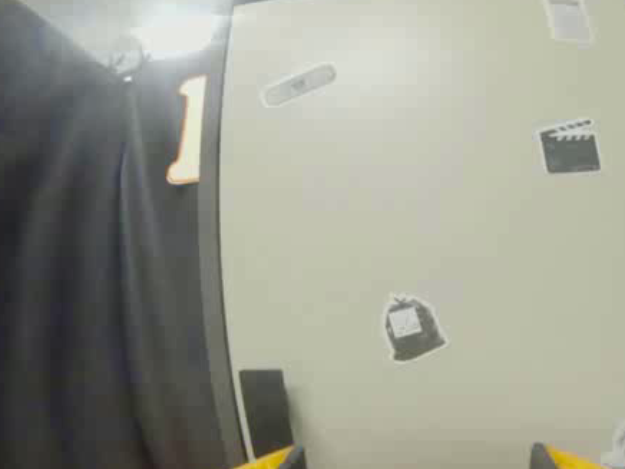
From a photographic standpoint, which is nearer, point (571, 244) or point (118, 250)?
point (571, 244)

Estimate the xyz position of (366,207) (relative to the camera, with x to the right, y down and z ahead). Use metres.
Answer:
(0.037, -0.022, 0.331)

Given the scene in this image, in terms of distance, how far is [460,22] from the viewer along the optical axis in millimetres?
348

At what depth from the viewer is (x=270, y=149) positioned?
1.176ft

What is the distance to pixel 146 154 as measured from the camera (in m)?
1.205

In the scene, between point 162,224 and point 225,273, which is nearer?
point 225,273

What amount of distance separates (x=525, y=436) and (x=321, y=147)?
0.285m

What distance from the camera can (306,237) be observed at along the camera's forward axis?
13.28 inches

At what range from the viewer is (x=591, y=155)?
30.0 cm

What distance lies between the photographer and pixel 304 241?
0.337 m

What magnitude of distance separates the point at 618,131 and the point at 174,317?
1007mm

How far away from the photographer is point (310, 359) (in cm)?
32.0

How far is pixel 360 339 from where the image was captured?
0.315 meters

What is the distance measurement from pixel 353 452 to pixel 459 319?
0.135 m

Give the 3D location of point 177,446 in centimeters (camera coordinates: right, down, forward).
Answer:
(-35.9, 56.7, 100.2)

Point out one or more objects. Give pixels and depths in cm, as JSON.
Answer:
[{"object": "small dark handle", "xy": [265, 409], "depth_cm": 30.5}, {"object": "shoe cabinet", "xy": [460, 202], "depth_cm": 31.6}]

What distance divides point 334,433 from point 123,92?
1.313m
